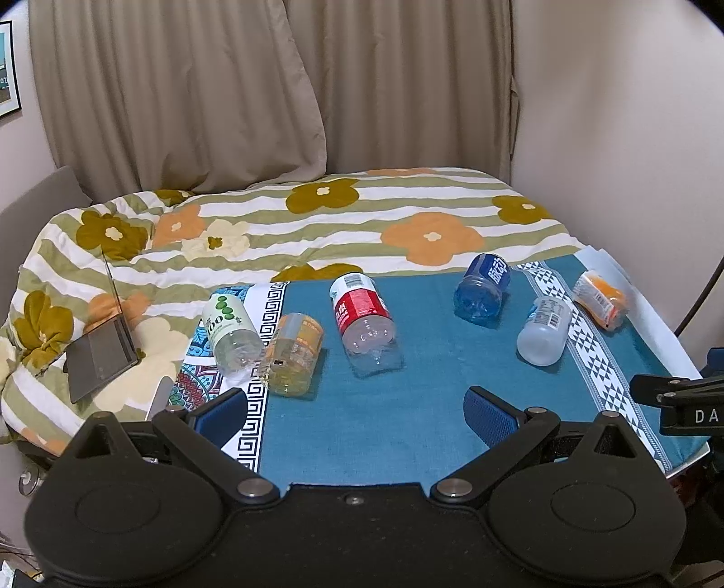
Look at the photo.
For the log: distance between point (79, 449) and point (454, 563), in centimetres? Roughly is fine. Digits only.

9

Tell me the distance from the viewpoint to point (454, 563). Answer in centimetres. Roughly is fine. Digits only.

4

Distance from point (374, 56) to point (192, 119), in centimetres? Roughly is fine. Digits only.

79

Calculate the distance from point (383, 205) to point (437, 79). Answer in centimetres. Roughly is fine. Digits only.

66

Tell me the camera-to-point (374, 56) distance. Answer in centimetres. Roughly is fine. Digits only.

105

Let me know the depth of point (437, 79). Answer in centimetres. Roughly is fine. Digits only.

110

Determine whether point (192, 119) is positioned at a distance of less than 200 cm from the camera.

yep

